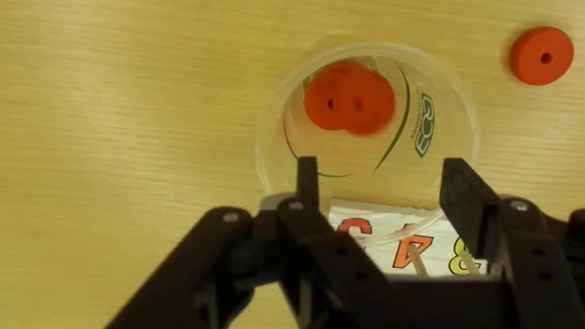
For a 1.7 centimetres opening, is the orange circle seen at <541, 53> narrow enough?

No.

